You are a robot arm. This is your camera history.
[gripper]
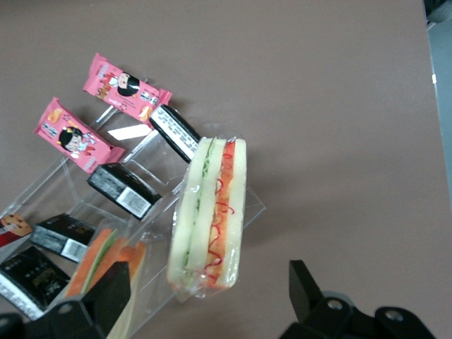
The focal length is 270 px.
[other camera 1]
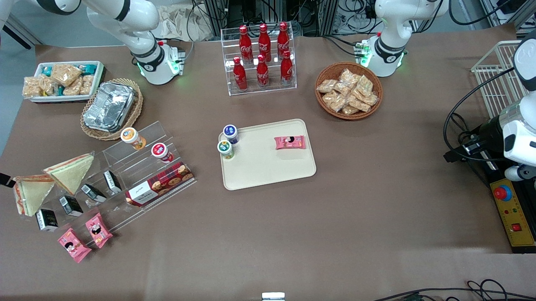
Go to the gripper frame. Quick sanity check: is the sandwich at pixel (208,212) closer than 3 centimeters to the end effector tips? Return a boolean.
False
